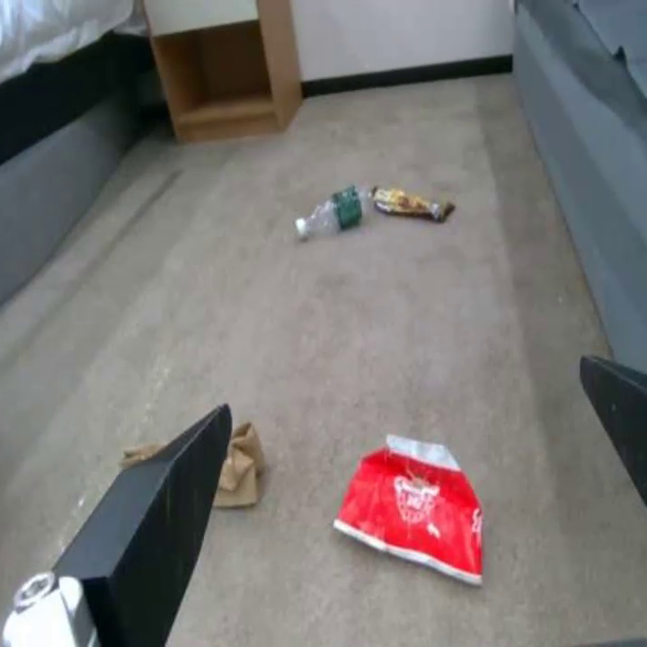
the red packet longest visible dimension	14.8 cm
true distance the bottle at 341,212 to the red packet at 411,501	59.2 cm
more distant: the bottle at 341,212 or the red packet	the bottle
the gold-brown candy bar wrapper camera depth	101.7 cm
